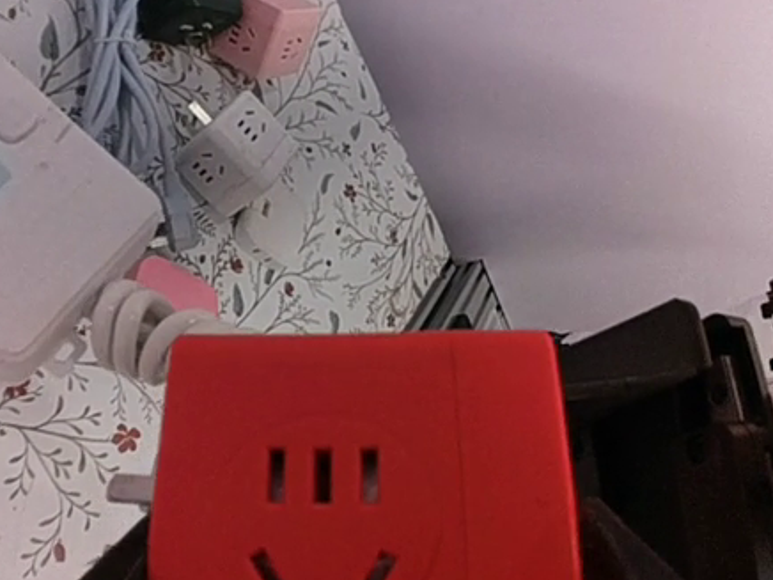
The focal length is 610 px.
<question>Swiping on a touchscreen showing this image from the plug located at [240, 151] straight over to the white power strip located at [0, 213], would the swipe go right or left?</question>
<answer>Left.</answer>
<question>Suppose a lens blur is added that grows stronger with distance from the camera. Which of the plug or the red cube socket would be less blurred?</question>
<answer>The red cube socket.</answer>
<question>To keep clear of the plug, which way should the gripper head, left or right, from the camera's view?</question>
<answer>Right.</answer>
<question>Someone told to hand over the left one of the red cube socket and the white power strip, as seen in this photo, gives the red cube socket. Was that wrong?</question>
<answer>Yes.</answer>
<question>In standard image coordinates, where y grows downward, which of the white power strip or the red cube socket has the smaller y value?</question>
<answer>The white power strip.</answer>
<question>With only the camera's flash as light, would the red cube socket receive more flash light than the white power strip?</question>
<answer>Yes.</answer>
